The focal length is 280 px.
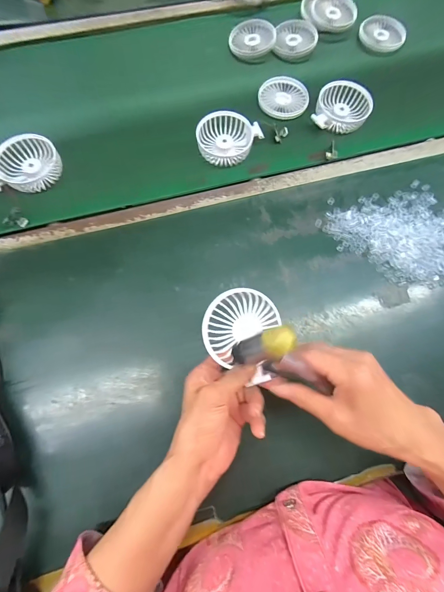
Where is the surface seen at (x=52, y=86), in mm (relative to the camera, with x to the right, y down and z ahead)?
(-403, -499, 663)

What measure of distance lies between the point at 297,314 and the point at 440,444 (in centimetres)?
19.7

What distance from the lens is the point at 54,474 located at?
0.332 m

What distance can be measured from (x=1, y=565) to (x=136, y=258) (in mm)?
352

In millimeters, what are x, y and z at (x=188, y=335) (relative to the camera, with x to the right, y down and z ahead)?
(-46, 54, 385)

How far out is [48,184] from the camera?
17.16 inches

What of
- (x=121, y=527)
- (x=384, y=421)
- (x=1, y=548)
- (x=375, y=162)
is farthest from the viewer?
(x=375, y=162)

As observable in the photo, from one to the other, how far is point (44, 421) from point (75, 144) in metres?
0.785

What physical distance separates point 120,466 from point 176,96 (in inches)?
32.42

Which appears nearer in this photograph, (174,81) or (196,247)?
(196,247)

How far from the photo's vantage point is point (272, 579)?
0.230 m

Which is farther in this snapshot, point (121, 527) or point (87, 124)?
point (87, 124)

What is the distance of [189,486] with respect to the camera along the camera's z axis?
0.817 ft

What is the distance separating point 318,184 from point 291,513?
16.91 inches

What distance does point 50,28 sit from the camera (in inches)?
20.91

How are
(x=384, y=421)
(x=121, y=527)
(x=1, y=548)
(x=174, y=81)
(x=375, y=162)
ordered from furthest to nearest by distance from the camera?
(x=174, y=81)
(x=375, y=162)
(x=1, y=548)
(x=121, y=527)
(x=384, y=421)

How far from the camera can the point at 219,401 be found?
26.5 centimetres

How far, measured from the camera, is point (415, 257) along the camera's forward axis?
401 mm

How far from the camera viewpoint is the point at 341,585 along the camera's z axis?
21.7cm

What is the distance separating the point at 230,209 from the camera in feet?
1.385

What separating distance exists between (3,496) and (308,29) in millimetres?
851

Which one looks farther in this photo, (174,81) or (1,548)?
(174,81)

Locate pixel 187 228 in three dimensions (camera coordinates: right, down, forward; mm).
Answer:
(-51, -99, 407)
